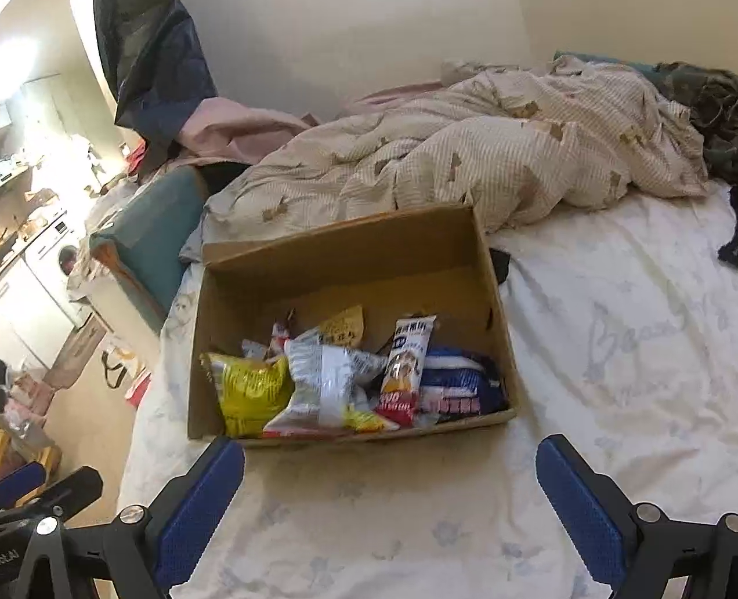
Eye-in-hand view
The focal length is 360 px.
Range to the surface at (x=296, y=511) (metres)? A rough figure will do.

0.28 m.

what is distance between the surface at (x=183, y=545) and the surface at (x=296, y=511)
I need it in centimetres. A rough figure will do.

26 cm.

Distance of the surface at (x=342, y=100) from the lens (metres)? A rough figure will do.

1.54 m.

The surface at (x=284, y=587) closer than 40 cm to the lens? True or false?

True.

